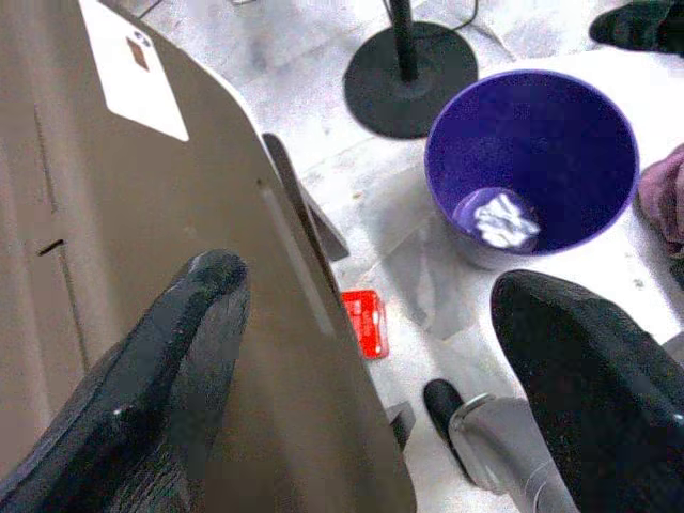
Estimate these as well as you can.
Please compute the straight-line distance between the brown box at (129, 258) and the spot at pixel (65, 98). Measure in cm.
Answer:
8.4 cm
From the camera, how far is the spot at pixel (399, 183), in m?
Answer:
0.884 m
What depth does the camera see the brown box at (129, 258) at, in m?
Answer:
0.184 m
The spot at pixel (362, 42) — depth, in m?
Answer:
0.974 m
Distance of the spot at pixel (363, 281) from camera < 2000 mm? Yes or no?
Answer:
yes
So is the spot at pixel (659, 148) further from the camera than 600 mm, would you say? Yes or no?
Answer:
yes
